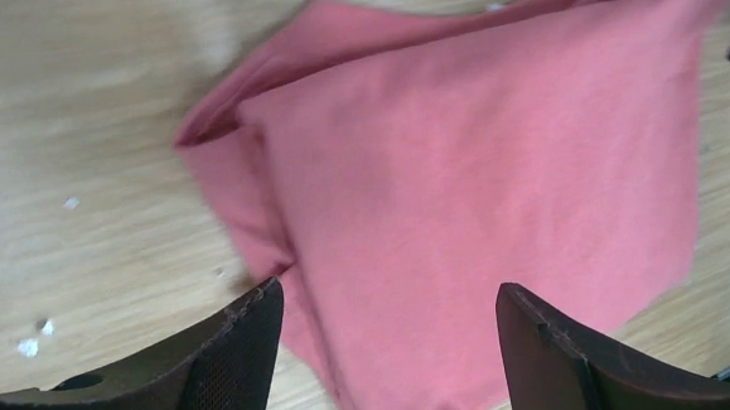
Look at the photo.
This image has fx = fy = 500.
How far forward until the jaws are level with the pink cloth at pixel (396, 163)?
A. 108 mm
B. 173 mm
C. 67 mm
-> C
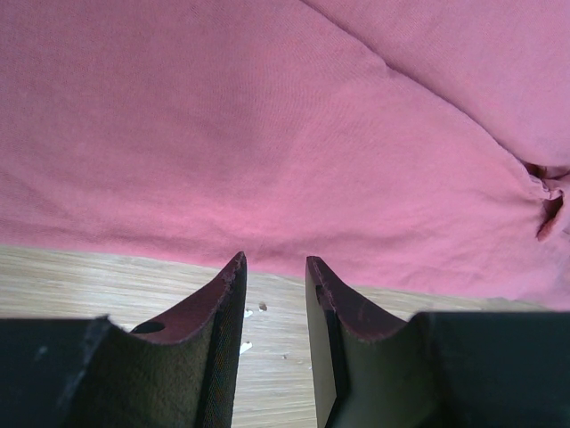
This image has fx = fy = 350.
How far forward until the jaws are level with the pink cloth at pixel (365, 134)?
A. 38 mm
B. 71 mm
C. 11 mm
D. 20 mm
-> B
